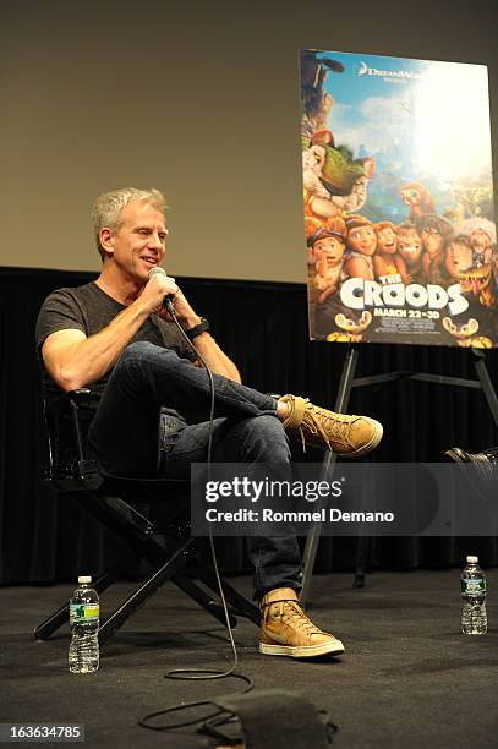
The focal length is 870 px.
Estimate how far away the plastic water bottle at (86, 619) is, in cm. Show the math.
Edge pixels: (84, 575), (83, 674)
Physical size ≈ 22.3 cm
Size in pixels = √((84 − 83)² + (674 − 575)²) = 99 px
Distance from the camera = focal length × physical size ÷ size in pixels = 870 × 22.3 ÷ 99 = 196.0 cm
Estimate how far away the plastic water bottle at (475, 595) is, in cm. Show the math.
Edge pixels: (473, 555), (474, 635)
Physical size ≈ 22.5 cm
Size in pixels = √((474 − 473)² + (635 − 555)²) = 80 px
Distance from the camera = focal length × physical size ÷ size in pixels = 870 × 22.5 ÷ 80 = 244.7 cm
